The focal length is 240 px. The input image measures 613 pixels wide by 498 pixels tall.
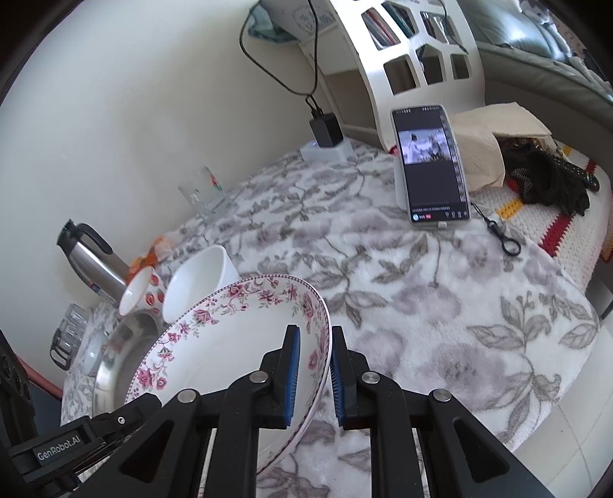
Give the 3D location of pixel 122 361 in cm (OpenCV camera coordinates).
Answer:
(-31.1, 15.1, 27.4)

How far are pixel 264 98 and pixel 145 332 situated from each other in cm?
59.9

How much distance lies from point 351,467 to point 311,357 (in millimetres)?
109

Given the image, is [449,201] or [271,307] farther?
[449,201]

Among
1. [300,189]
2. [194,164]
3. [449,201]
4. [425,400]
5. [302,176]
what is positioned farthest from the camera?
[194,164]

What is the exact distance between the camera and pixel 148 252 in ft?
1.56

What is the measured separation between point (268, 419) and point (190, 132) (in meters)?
0.65

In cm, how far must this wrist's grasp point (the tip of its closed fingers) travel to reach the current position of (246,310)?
8.8

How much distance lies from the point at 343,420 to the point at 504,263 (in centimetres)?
22.5

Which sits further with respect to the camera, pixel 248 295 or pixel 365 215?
pixel 365 215

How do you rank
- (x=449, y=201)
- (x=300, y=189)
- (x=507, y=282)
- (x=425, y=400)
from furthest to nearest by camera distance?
1. (x=300, y=189)
2. (x=449, y=201)
3. (x=507, y=282)
4. (x=425, y=400)

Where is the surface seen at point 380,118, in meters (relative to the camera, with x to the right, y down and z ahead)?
(0.123, -0.268, 0.341)

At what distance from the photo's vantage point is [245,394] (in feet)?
0.22

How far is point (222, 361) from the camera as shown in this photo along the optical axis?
173mm

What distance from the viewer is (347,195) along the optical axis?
34.5 centimetres

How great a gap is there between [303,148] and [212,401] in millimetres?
516

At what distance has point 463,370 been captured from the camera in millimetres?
147

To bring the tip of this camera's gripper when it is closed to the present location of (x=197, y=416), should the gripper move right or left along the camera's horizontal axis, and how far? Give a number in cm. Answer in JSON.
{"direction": "left", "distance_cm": 3.8}

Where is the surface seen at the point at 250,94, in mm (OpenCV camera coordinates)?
(-156, -455, 472)

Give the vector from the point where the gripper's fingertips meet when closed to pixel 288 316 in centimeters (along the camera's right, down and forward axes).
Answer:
(-1.7, -0.2, 4.0)

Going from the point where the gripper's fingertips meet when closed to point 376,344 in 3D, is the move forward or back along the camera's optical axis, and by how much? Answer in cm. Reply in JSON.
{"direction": "forward", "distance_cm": 6.5}

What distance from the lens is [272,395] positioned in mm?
72

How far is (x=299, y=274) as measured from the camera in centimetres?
28.0

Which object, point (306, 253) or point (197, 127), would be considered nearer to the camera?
point (306, 253)

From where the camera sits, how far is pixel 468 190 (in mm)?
250

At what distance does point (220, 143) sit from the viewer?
0.53 m

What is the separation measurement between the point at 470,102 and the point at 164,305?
74.7cm
